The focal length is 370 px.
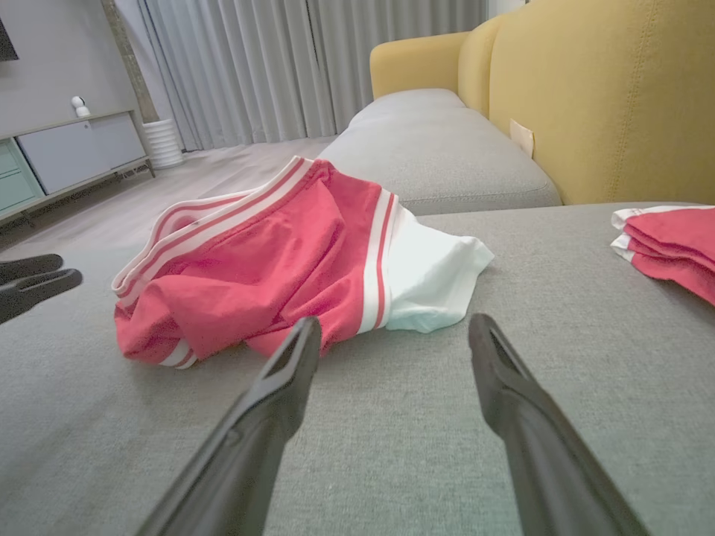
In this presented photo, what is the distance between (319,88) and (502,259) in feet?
12.395

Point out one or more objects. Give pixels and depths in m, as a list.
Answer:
- yellow backrest (656, 97): 0.460 m

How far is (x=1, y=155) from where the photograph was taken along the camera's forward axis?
1961 mm

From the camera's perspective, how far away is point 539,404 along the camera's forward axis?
69mm

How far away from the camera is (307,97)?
3710 millimetres

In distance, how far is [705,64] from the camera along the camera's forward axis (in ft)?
1.395

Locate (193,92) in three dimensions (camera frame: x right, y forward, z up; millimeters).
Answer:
(-1602, 3843, 1716)

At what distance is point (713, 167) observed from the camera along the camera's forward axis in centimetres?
47.6

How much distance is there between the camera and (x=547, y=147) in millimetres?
757

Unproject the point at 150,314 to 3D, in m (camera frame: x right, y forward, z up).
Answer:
(-0.119, 0.220, -0.027)

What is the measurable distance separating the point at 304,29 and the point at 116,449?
393.9 cm

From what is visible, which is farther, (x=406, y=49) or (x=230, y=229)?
(x=406, y=49)

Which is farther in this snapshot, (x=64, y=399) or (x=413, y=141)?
(x=413, y=141)

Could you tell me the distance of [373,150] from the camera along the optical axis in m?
0.872

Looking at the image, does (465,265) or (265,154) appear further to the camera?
(265,154)

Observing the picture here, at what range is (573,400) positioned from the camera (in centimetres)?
18.0

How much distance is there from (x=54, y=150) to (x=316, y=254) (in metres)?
2.689
